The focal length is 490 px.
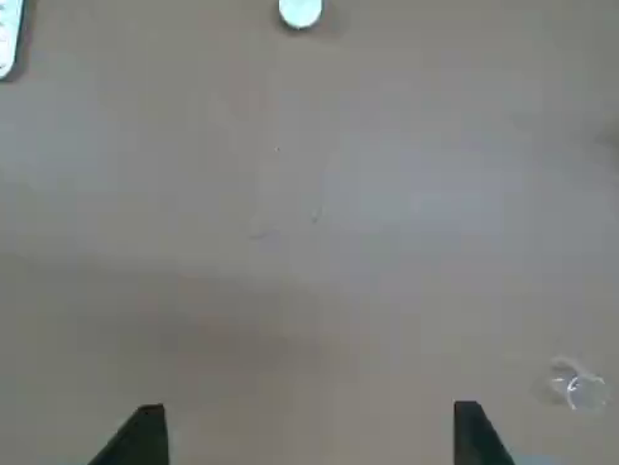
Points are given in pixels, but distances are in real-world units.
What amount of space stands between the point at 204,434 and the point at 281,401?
11.0 centimetres

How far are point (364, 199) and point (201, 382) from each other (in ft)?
1.049

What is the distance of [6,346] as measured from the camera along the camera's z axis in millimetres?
658

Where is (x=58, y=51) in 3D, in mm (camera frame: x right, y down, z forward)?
(-323, -235, 652)

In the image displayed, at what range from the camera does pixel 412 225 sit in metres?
0.632

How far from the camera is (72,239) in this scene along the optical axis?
0.653 metres

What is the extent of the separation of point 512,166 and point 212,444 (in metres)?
0.536

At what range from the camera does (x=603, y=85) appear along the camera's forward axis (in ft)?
2.029

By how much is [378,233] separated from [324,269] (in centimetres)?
8.5

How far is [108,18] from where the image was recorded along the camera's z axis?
2.127ft

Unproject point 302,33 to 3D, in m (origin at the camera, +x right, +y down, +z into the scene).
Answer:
(-0.008, -0.258, 0.637)

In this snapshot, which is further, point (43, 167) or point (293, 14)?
point (43, 167)

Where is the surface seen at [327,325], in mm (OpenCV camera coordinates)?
(25, 121, 638)

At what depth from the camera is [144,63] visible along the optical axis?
64.7 centimetres

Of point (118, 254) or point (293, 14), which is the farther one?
point (118, 254)

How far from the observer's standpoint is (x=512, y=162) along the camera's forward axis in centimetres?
62.5

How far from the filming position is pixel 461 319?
2.066 ft

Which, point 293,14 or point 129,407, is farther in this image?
point 129,407

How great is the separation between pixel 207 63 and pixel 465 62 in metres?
0.335

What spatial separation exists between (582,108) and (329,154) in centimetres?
34.1

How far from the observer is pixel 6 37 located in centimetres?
65.1
